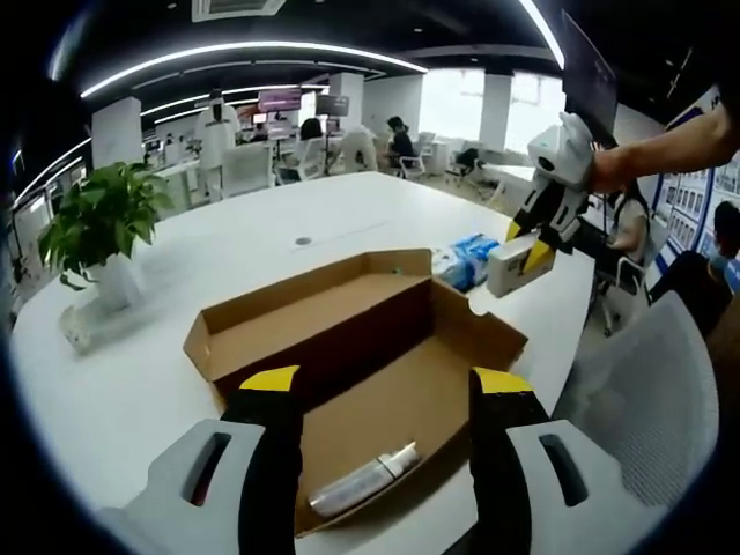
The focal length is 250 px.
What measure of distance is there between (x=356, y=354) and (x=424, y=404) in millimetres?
102

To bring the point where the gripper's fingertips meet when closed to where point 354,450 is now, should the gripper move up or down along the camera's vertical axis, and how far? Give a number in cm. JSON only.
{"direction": "down", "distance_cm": 13.8}

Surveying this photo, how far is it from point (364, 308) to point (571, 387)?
33.6 centimetres

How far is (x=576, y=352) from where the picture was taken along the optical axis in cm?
30.9

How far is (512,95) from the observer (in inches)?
135.85

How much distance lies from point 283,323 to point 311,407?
10.8cm

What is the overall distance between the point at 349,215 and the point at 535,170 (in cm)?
54.8

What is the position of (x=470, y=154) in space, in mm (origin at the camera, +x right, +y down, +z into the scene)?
(1757, -2248, 4244)

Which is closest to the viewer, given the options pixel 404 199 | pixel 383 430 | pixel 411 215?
pixel 383 430

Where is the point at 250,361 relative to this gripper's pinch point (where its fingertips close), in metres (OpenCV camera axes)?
(-0.119, 0.036, 0.069)

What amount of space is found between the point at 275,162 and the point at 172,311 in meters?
2.606

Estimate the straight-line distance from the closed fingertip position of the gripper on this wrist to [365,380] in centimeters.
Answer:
17.8

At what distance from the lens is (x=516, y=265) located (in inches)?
10.49

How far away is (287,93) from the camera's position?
2.448 m

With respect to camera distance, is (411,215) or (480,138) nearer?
(411,215)

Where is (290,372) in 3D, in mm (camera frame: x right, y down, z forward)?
(-41, 48, 100)

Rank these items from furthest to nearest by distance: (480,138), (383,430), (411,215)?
(480,138), (411,215), (383,430)

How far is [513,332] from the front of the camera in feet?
0.800

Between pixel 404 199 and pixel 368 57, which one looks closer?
pixel 404 199

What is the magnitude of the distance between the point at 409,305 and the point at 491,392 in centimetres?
22.9

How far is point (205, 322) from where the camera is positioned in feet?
0.908

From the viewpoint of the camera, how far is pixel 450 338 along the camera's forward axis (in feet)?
1.067

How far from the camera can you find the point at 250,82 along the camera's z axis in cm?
429.6

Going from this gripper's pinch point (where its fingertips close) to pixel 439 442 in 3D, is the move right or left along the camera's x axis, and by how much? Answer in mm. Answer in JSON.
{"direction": "right", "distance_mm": 67}

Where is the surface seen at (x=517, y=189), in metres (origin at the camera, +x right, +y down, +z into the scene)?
(1.374, -0.798, 2.104)

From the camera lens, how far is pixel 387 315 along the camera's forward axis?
29.0 cm

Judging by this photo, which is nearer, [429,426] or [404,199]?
[429,426]
